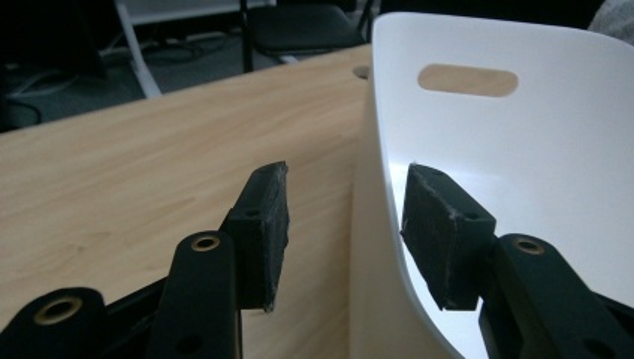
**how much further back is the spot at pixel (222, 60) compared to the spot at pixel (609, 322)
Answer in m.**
1.794 metres.

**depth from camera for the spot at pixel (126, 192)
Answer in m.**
0.297 metres.

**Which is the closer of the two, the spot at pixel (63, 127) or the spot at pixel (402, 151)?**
The spot at pixel (402, 151).

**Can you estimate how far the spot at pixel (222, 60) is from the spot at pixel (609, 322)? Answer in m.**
2.013 metres.

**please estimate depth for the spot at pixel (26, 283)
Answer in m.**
0.230 metres.

